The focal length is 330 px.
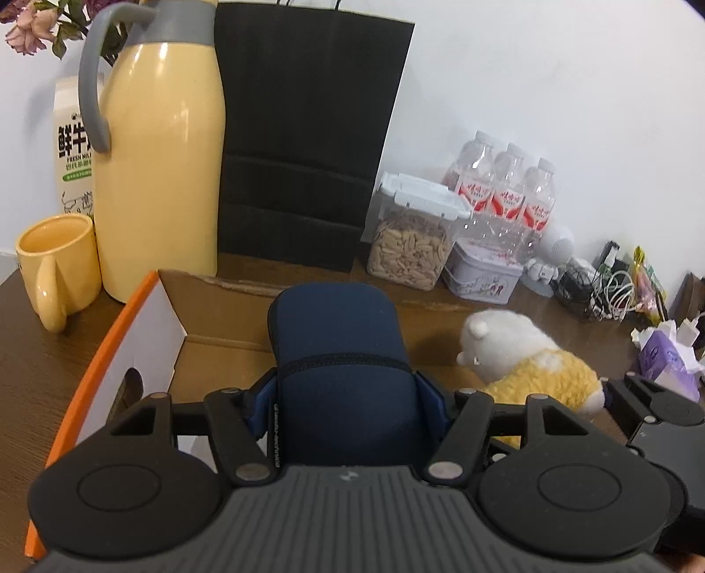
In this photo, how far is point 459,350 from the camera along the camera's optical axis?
0.308m

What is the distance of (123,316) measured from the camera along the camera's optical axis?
0.571 feet

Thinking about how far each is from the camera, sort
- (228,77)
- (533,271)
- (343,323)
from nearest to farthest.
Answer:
(343,323) → (228,77) → (533,271)

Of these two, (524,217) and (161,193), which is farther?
(524,217)

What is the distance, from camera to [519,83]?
1.292 feet

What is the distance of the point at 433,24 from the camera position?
34.8 cm

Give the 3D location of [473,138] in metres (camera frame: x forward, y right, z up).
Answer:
(0.452, 0.195, 0.246)

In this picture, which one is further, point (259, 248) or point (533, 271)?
point (533, 271)

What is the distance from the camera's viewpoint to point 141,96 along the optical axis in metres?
0.186

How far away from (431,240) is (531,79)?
340 millimetres

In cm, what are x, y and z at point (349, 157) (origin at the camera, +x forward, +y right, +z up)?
(35.7, -0.1, 15.8)

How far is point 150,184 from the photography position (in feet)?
0.753

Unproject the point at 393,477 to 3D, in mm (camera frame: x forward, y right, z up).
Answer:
(58, 9, -37)

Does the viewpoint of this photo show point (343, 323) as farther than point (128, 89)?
No

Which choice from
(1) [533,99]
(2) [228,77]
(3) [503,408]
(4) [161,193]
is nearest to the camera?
(3) [503,408]

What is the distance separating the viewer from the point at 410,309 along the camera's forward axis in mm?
274

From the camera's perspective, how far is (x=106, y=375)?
0.145 metres

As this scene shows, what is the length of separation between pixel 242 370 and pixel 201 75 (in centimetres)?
25.6

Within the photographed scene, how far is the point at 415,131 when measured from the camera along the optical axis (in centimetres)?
44.7

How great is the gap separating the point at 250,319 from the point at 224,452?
0.204 meters

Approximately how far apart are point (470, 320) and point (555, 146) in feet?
1.500

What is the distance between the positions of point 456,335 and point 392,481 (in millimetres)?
256

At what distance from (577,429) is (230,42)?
0.442 m
